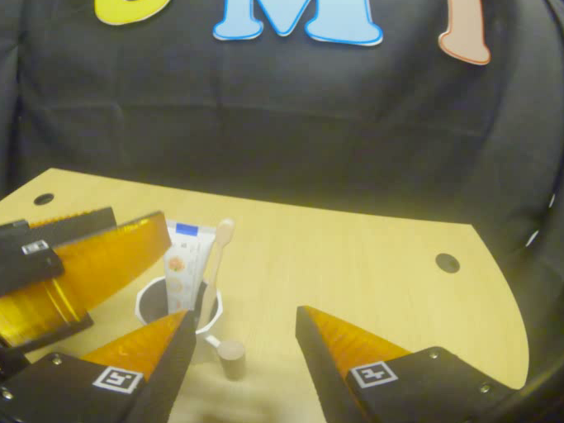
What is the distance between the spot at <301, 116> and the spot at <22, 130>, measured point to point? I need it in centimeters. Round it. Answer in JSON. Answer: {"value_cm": 107}
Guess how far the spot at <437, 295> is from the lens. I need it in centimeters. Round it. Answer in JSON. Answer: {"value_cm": 34}
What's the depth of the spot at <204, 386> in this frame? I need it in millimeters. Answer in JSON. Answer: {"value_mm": 215}
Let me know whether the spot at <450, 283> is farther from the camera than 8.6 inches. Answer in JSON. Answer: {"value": true}
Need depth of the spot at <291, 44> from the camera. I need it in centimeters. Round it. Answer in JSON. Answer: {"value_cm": 44}
